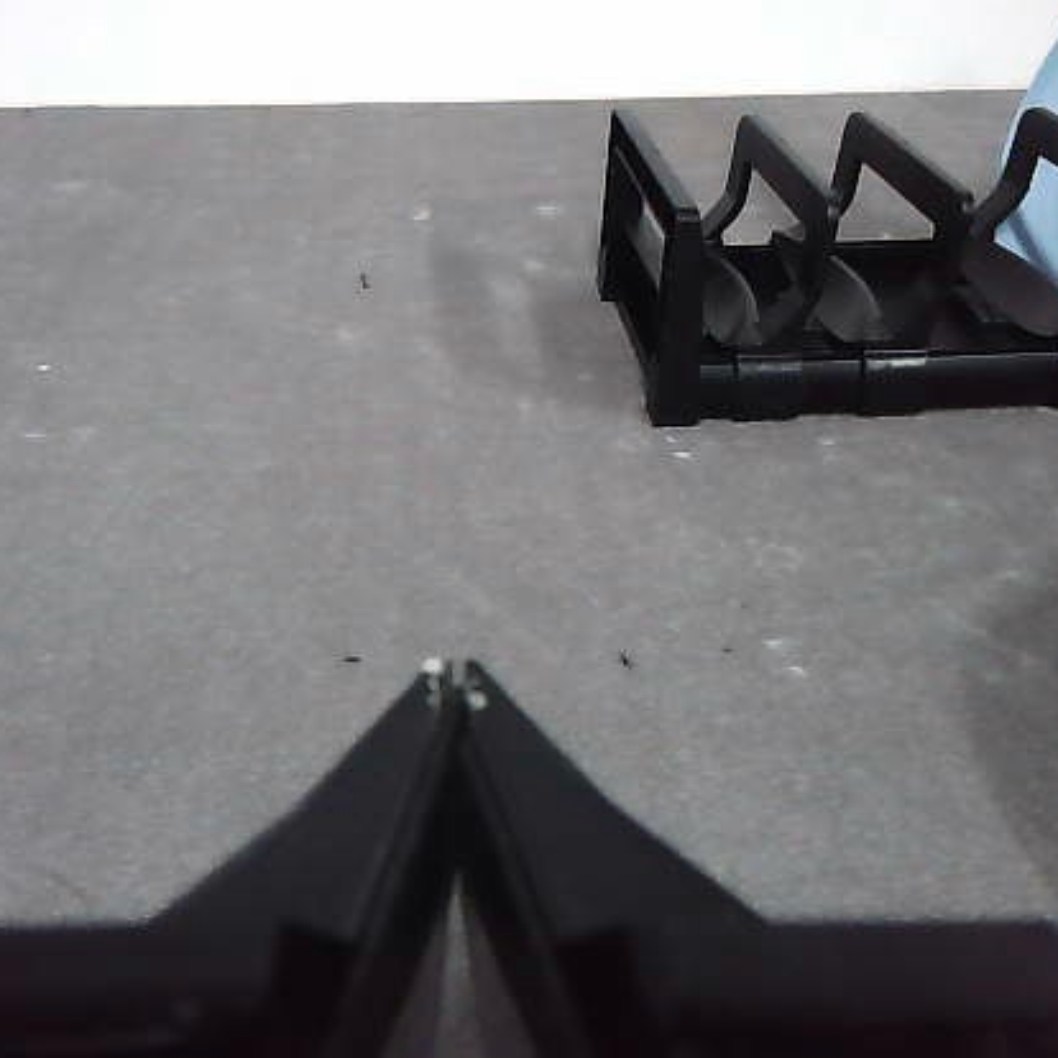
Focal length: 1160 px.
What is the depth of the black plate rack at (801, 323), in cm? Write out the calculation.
Real size ≈ 9.2 cm
Opposite edges: (924, 157), (925, 408)
Size in the image = √((925 − 924)² + (408 − 157)²) = 251 px
Depth = focal length × real size / size in the image = 1160 × 9.2 / 251 = 42.5 cm
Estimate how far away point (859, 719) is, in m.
0.289
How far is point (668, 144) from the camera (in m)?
0.673
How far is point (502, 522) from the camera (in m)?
0.359
